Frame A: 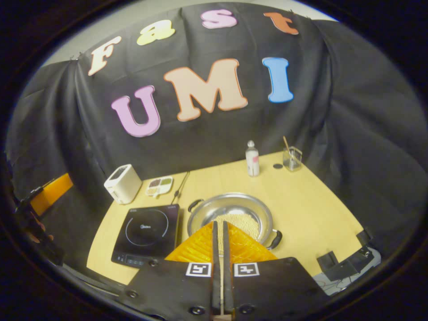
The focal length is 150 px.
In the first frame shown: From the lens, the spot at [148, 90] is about 0.591 meters away.
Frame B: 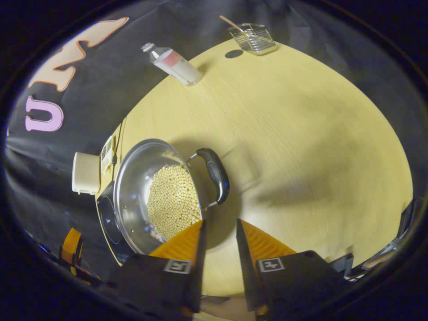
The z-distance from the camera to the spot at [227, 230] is 0.213 meters.
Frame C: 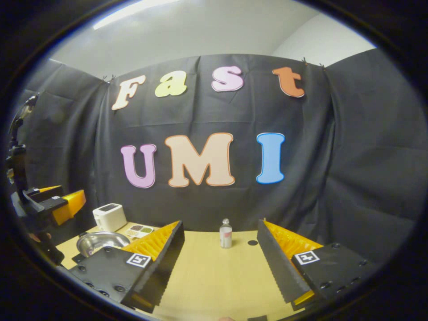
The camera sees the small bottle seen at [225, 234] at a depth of 0.589 meters.
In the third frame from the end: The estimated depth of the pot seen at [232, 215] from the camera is 0.504 meters.
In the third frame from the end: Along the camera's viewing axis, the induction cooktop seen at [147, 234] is 0.426 meters out.
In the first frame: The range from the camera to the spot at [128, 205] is 0.686 meters.
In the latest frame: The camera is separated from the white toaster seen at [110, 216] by 0.661 meters.
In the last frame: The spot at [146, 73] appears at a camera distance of 0.756 meters.
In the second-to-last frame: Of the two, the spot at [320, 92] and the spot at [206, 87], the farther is the spot at [206, 87].
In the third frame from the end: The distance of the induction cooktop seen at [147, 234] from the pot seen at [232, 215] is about 0.336 meters.
